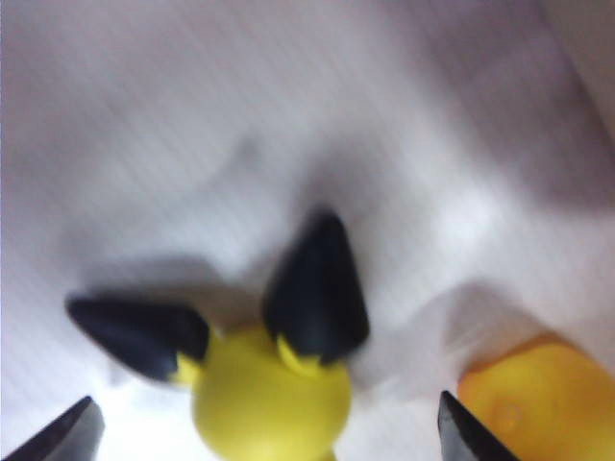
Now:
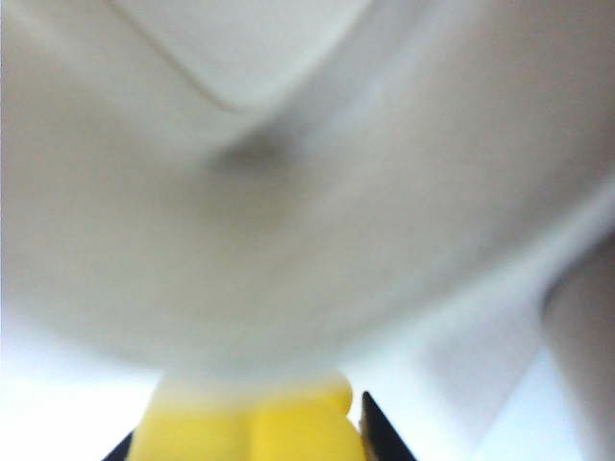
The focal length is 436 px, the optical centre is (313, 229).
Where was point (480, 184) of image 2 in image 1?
out of view
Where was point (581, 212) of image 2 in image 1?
out of view
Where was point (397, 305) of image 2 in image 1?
out of view
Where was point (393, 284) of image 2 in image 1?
out of view
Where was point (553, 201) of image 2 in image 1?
out of view
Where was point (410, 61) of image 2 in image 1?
out of view
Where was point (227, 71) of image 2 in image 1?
out of view
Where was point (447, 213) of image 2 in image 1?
out of view
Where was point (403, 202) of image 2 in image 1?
out of view
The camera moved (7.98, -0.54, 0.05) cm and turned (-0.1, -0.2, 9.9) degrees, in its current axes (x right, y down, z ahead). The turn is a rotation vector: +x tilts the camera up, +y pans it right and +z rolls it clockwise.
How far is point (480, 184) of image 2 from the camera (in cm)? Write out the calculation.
In image 1: out of view, so can't triangulate
Estimated depth ≈ 10.1 cm
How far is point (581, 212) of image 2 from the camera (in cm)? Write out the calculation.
In image 1: out of view, so can't triangulate
Estimated depth ≈ 10.8 cm
